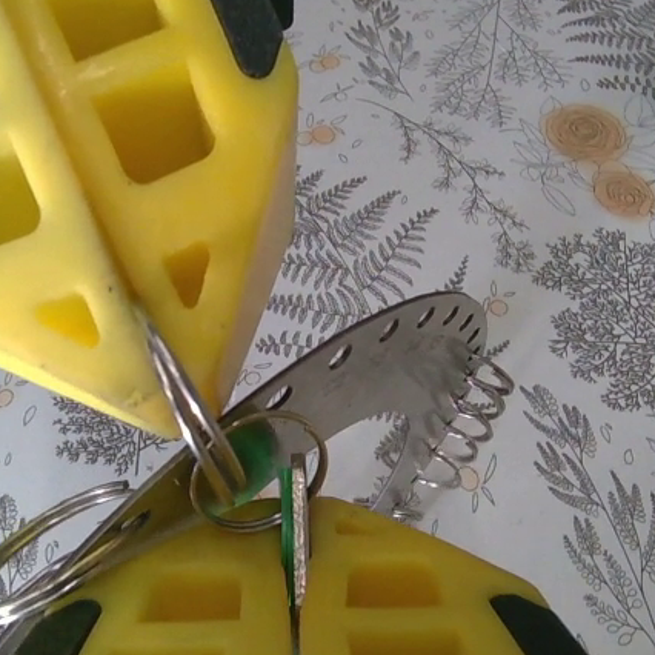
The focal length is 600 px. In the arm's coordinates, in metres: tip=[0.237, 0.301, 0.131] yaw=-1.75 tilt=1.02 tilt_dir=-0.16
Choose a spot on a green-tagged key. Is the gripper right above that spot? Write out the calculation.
Green-tagged key: at (294, 525)
Where the gripper would land: (304, 613)
Gap right in the picture ~ 0.001 m
Gap up in the picture ~ -0.004 m
Picture right, in the arm's axes = (cos(yaw), sin(yaw)) = (cos(-1.75), sin(-1.75)) = (-0.178, -0.984)
Picture up, in the arm's axes = (-sin(yaw), cos(yaw)) = (0.984, -0.178)
Move = gap right * picture right + gap up * picture up = 0.001 * (-0.178, -0.984) + (-0.004) * (0.984, -0.178) = (-0.004, 0.000) m
Goal = tip + move = (0.237, 0.301) + (-0.004, 0.000) = (0.233, 0.301) m
Length of the move = sqrt((-0.004)**2 + 0.000**2) = 0.004 m
Lined up (within 0.02 m)? 0.004 < 0.02, so yes
